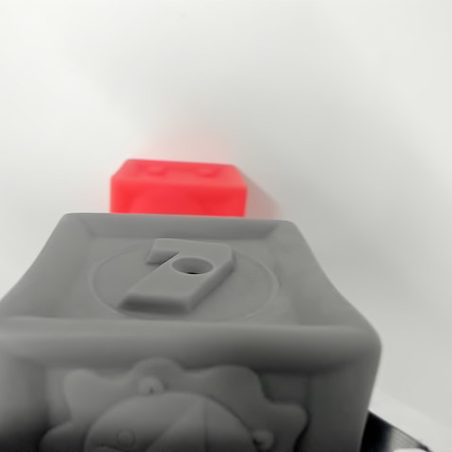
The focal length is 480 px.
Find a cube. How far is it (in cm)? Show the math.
Location: (145, 185)
Edges: (111, 185), (245, 189)
Span in the image = sqrt((245 - 111)**2 + (189 - 185)**2) = 134 px
Real span ~ 5.3 cm
Depth = focal length * real span / span in the image = 480 * 5.3 / 134 = 19.0 cm
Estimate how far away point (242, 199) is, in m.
0.189
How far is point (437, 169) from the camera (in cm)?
23.7
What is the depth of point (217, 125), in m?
0.230
